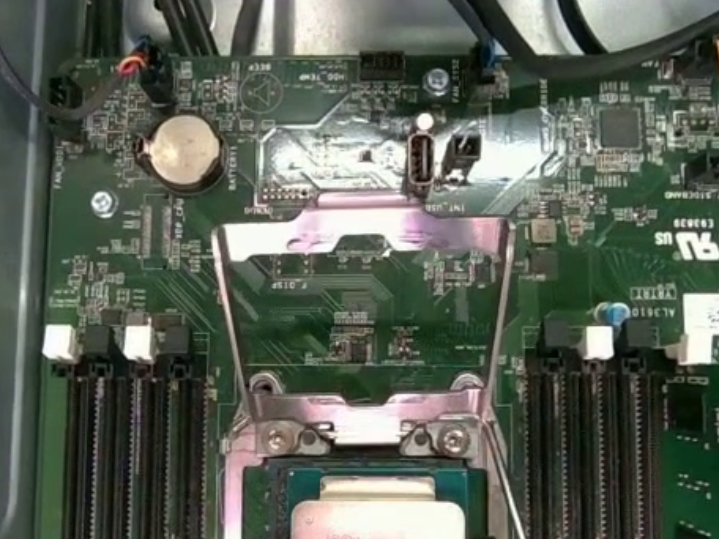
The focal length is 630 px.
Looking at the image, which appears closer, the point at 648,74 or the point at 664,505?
the point at 664,505

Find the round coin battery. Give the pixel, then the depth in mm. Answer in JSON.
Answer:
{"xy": [182, 152], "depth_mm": 174}

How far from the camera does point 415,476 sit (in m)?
0.155

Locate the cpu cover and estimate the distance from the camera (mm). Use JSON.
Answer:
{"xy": [300, 237], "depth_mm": 175}

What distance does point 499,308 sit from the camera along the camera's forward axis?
0.567 feet

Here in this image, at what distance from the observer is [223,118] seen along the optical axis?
0.182 meters

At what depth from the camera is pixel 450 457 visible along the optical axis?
163 mm

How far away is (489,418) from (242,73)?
0.120m

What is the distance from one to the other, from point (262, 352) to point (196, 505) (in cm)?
4.5

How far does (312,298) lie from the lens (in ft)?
0.570

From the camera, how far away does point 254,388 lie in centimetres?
16.9

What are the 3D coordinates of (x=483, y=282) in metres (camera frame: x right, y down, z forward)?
(0.034, 0.004, 0.175)

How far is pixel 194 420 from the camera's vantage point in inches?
6.54

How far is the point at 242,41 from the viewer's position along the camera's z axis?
0.656 feet

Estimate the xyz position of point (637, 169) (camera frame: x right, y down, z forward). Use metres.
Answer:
(0.078, -0.028, 0.180)

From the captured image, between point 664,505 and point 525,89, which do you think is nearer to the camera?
point 664,505

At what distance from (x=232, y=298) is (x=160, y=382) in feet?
0.098

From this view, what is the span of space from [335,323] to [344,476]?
41 millimetres
